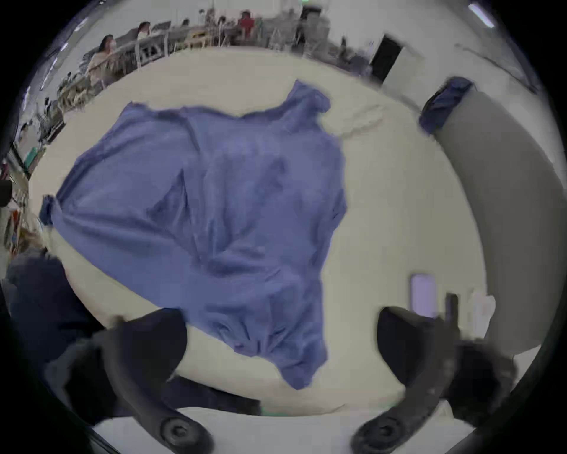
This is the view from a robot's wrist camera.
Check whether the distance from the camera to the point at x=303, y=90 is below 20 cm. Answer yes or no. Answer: no
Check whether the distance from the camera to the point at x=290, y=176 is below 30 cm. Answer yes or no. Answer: yes
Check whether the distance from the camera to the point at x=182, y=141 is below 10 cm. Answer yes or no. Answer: no
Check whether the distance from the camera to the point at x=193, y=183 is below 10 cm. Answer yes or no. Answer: no
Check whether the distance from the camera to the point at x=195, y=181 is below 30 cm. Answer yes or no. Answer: yes
